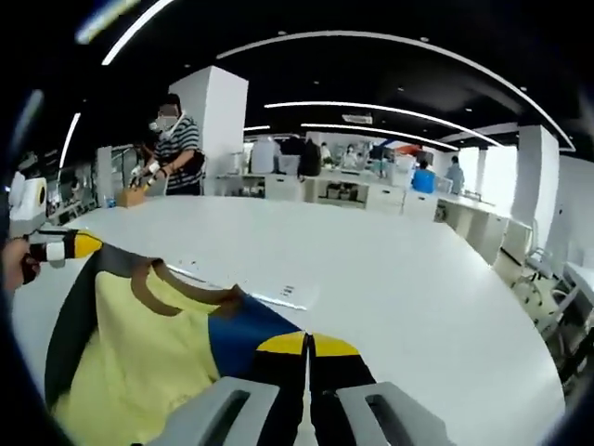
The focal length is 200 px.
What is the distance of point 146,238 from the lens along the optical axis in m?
0.432

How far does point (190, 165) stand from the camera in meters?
1.191

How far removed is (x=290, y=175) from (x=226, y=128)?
142.6 cm

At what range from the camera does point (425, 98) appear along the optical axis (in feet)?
8.779

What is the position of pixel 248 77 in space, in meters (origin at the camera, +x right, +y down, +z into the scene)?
(-1.083, -3.105, 2.659)

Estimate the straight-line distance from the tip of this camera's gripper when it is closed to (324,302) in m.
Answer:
0.142

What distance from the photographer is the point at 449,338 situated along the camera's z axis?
0.599 feet

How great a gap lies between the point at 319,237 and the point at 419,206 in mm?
1792

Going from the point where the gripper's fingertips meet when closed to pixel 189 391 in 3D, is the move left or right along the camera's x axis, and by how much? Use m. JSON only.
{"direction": "left", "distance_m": 0.115}

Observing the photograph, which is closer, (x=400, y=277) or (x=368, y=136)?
(x=400, y=277)

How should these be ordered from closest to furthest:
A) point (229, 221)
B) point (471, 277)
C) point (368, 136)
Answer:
point (471, 277)
point (229, 221)
point (368, 136)

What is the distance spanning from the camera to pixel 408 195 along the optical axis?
180.5 cm

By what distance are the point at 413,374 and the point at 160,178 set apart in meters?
1.514

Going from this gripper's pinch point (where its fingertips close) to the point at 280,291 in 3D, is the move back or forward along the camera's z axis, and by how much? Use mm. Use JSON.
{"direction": "forward", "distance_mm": 156}

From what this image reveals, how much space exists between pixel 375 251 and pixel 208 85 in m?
2.913

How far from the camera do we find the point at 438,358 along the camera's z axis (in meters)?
0.159

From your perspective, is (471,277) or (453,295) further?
(471,277)

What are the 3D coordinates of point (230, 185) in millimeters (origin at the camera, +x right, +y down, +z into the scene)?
(-1073, -798, 2609)

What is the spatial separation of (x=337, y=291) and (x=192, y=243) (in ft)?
1.145

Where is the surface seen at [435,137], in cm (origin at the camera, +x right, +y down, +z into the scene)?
(421.4, -332.2, 467.2)

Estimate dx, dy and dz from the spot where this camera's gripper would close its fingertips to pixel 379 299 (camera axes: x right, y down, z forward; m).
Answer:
(0.099, 0.032, 0.142)

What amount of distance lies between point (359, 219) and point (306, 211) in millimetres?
195

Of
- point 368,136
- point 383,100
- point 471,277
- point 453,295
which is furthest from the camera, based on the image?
point 368,136

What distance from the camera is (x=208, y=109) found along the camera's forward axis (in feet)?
6.451

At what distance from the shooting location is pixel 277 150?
2.194 meters

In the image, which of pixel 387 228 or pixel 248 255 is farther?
pixel 387 228

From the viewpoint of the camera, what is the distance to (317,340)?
9.7 cm
